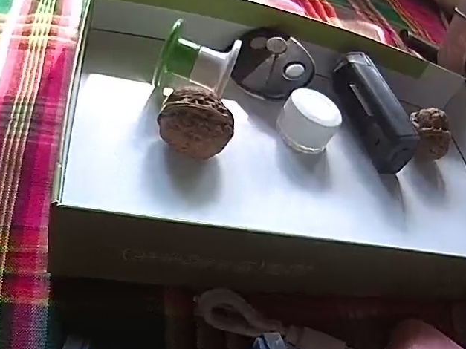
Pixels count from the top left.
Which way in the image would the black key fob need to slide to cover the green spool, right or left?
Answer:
left
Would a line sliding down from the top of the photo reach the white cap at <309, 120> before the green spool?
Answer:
no
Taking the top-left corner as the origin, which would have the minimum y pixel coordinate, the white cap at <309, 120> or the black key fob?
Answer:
the black key fob
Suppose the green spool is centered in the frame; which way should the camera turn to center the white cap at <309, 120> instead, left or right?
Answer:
right
